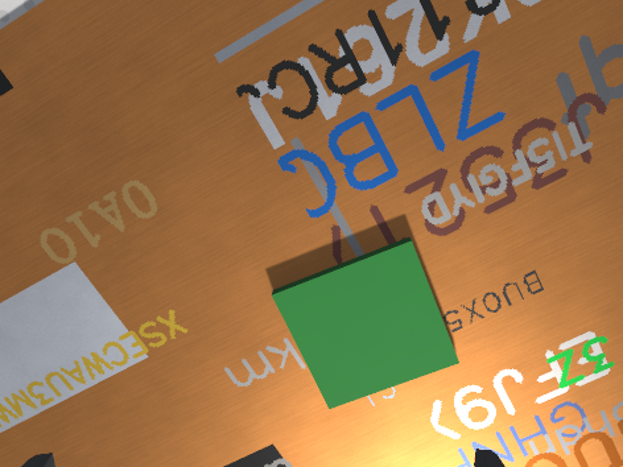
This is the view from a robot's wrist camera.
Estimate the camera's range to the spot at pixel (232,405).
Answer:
Around 23.1 centimetres
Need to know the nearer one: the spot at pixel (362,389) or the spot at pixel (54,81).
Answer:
The spot at pixel (54,81)
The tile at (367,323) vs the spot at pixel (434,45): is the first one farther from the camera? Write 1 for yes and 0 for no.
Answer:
1
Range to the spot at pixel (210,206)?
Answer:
Around 20.1 centimetres
